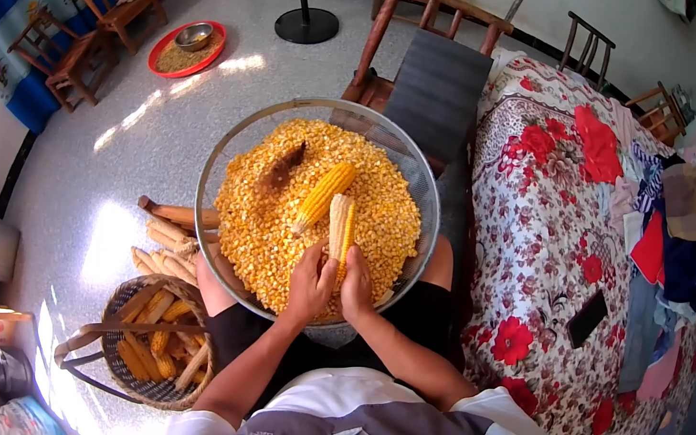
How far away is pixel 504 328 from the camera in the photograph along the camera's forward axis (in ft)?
1.867

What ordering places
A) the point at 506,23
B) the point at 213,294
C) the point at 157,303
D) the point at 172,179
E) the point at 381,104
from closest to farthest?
the point at 213,294, the point at 506,23, the point at 157,303, the point at 381,104, the point at 172,179

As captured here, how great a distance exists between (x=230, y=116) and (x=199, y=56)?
20.04 inches

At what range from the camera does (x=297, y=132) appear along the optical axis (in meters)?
0.669

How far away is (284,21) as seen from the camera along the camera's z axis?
4.710ft

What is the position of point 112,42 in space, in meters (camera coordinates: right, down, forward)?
(-1.381, -1.016, 1.079)

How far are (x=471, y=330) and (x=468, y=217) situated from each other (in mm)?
373

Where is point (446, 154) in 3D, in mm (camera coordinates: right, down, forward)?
(283, -176, 795)

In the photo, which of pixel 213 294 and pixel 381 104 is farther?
pixel 381 104

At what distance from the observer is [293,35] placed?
4.607ft

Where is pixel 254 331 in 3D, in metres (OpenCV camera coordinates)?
(-0.177, 0.223, 0.519)

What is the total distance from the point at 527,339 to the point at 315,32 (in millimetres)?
1600

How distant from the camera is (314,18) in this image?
1323 mm

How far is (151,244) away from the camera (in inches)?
36.91

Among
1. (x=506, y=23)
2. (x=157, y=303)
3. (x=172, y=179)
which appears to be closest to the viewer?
(x=506, y=23)

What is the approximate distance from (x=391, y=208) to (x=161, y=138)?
43.70 inches

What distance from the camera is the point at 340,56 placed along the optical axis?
1.310 meters

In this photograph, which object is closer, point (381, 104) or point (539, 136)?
point (539, 136)

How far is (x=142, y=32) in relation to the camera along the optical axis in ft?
4.210

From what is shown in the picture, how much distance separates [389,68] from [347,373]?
1.373 m

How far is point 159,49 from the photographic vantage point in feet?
4.094

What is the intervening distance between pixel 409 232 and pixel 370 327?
0.770 ft

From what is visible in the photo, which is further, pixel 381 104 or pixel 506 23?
pixel 381 104
